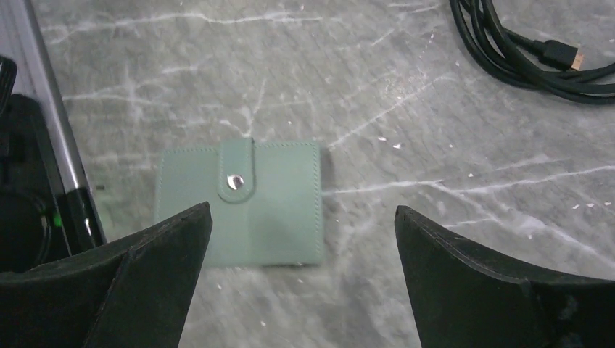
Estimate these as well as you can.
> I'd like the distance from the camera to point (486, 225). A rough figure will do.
200 mm
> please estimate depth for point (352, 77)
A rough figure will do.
222 mm
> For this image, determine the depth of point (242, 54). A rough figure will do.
230 mm
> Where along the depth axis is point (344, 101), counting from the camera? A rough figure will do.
219 mm
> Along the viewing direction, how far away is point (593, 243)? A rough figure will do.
194 mm
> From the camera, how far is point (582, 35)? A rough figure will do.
215 mm
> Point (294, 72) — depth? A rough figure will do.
225 mm
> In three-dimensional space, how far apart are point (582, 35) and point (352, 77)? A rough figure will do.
160 mm
